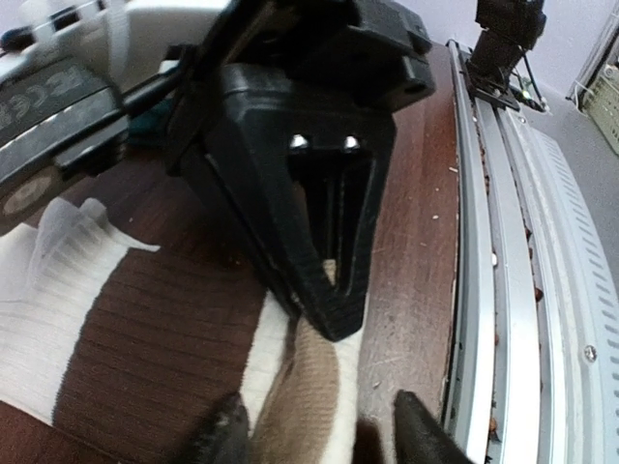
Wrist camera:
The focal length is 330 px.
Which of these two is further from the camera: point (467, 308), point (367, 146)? Point (467, 308).
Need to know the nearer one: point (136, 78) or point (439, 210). Point (136, 78).
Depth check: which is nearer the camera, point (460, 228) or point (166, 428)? Point (166, 428).
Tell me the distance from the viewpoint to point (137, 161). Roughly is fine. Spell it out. Sixteen centimetres.
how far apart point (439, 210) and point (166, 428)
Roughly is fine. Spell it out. Seventeen centimetres.
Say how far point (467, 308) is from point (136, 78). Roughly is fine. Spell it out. Sixteen centimetres.
